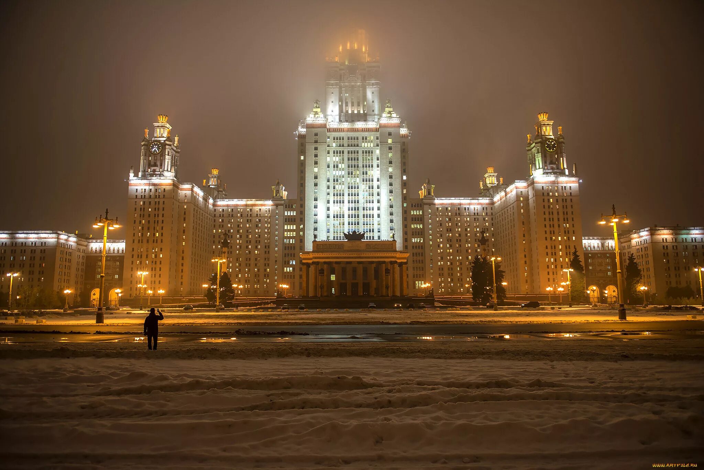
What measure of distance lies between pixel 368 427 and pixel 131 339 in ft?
53.1

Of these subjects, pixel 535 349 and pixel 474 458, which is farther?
pixel 535 349

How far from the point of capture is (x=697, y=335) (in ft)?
57.7

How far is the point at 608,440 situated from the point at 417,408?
233 cm

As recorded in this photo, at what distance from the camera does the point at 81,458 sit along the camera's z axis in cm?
425

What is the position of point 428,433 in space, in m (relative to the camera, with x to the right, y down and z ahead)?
(0.91, 2.35, 4.98)

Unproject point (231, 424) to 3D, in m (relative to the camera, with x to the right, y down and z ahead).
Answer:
(-1.51, 2.37, 5.27)

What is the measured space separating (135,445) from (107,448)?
276 millimetres

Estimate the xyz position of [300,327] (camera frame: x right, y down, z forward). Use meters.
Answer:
(-3.17, 5.73, 25.92)

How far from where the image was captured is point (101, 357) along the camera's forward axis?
11.3m

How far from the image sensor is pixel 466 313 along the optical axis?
4756 cm

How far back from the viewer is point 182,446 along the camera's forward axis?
4637 millimetres

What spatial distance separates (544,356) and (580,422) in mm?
6633

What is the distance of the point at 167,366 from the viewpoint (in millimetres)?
9758

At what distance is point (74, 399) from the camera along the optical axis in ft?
21.2

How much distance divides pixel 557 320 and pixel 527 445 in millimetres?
30718

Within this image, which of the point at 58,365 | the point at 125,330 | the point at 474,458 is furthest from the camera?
the point at 125,330

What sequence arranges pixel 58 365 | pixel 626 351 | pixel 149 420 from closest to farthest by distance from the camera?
pixel 149 420, pixel 58 365, pixel 626 351

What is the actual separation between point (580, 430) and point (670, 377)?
4.43m

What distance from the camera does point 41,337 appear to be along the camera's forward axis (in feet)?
60.8

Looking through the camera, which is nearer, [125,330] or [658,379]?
[658,379]

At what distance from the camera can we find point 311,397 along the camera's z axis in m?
6.55

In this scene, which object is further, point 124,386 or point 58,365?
point 58,365
